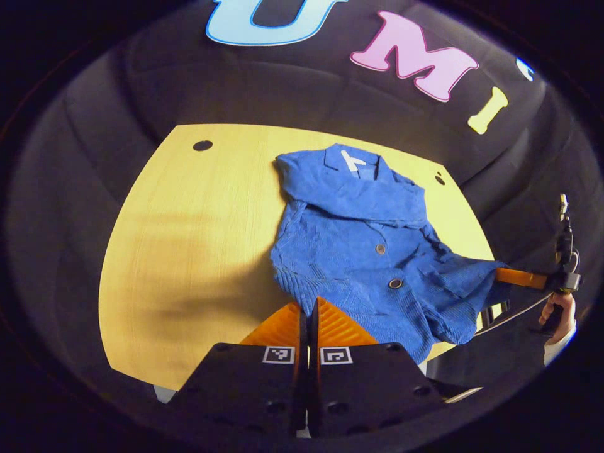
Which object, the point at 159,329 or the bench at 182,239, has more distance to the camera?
The bench at 182,239, by depth.
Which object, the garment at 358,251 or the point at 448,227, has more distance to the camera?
The point at 448,227, by depth.
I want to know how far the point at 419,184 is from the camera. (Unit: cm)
Roughly 57.1 centimeters.
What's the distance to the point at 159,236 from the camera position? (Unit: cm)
Around 30.9 centimeters.
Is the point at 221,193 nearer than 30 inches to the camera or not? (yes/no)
Yes
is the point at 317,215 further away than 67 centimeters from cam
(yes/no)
No
